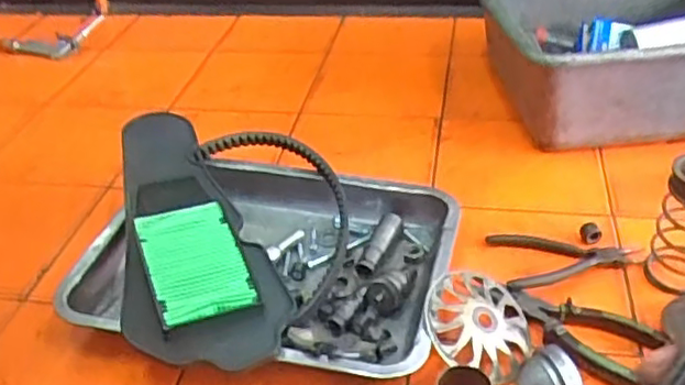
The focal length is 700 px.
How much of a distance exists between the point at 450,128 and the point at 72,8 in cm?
92.0

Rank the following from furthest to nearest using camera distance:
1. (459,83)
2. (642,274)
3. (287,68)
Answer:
(287,68)
(459,83)
(642,274)

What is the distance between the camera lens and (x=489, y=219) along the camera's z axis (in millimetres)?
747

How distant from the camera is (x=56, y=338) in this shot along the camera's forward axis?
2.178 feet

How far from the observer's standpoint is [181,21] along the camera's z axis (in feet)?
3.941

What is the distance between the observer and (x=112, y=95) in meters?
1.098

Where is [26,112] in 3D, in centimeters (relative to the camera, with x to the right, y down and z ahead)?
(-48.0, -12.1, 106.3)

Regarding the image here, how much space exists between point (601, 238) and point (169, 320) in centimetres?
43.1

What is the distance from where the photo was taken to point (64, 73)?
1110 mm

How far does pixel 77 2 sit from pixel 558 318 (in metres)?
1.176

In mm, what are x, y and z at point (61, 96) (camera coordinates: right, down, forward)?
(-429, -146, 1064)

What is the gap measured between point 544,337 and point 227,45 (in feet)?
2.527

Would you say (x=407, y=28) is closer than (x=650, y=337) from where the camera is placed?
No

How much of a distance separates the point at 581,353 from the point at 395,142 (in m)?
0.424

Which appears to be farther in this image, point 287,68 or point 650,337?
point 287,68

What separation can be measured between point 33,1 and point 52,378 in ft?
3.336

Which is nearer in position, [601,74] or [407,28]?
[601,74]

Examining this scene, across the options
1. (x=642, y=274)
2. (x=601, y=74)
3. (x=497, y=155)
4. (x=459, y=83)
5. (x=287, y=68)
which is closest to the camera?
(x=642, y=274)

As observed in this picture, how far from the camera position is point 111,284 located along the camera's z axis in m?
0.690

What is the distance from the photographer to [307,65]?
1136 millimetres

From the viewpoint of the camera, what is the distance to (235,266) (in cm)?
61.4

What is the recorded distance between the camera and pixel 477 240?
738 mm

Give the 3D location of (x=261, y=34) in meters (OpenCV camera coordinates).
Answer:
(-0.138, -0.267, 1.181)
